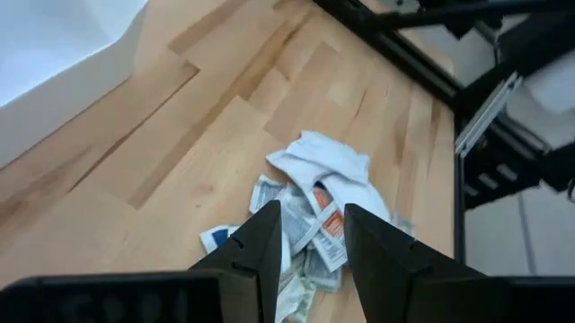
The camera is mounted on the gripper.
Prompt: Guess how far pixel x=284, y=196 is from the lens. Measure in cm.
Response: It's roughly 26 cm from the lens.

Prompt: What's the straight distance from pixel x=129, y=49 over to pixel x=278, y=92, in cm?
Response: About 16 cm apart.

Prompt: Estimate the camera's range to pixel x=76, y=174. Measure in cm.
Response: That's 21 cm.

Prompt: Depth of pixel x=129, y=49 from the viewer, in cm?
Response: Looks like 23 cm.

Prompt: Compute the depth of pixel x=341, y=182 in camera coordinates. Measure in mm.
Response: Pixel x=341, y=182 sits about 283 mm away.

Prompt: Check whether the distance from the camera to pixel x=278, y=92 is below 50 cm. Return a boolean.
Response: True

